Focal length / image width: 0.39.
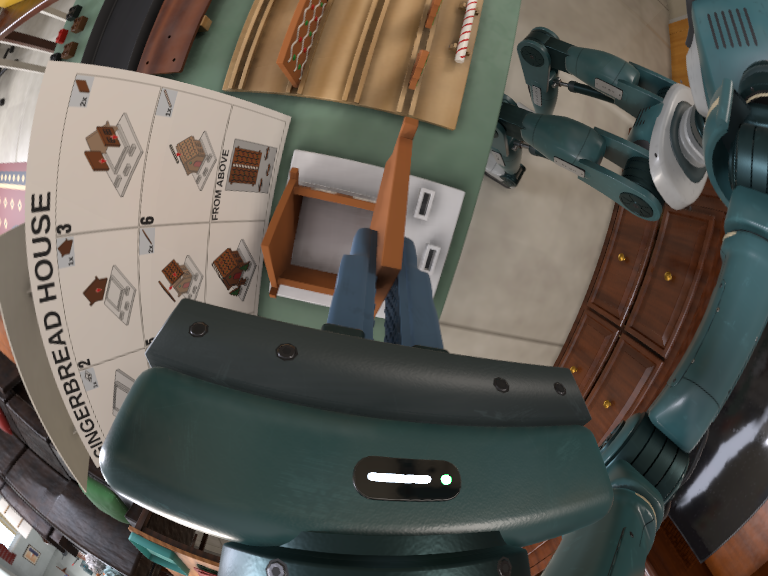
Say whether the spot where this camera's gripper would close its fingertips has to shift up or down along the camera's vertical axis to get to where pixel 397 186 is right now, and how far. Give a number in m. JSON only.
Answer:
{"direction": "up", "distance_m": 0.026}

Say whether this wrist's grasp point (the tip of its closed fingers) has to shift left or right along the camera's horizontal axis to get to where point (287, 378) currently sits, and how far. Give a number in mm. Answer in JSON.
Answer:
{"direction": "left", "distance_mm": 18}

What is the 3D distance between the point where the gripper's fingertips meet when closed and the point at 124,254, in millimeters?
250

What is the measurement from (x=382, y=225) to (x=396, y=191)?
0.055 feet

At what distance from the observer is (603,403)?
0.97 meters

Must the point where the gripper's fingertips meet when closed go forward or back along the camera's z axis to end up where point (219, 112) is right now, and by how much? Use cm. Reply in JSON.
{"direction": "forward", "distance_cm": 8.7}

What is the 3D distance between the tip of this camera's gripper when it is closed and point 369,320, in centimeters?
6.6

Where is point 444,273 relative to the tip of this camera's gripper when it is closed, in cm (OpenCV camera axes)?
(8.8, -0.1, 26.7)

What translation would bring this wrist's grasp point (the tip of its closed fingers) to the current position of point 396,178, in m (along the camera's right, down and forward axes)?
(0.007, -0.031, -0.019)

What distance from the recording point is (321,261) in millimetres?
375

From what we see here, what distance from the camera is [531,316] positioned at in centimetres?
127.9

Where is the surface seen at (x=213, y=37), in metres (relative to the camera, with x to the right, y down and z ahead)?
(-0.251, -0.369, 0.274)

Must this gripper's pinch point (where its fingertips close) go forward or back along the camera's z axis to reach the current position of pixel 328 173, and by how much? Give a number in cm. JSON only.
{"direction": "forward", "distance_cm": 19.9}

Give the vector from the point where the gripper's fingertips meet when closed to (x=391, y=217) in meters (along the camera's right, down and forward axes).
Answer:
(0.004, -0.009, -0.031)

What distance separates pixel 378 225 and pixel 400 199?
0.03 m

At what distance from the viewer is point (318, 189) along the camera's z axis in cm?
32.2

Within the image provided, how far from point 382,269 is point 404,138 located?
8.7 cm

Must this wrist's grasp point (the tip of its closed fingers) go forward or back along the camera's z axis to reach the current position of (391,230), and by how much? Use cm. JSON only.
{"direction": "back", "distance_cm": 3.4}

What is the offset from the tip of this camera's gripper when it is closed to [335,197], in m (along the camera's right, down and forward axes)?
(-0.049, -0.074, 0.143)

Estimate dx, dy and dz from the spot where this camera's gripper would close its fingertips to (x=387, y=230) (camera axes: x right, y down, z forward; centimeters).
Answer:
(0.3, -0.3, -3.5)
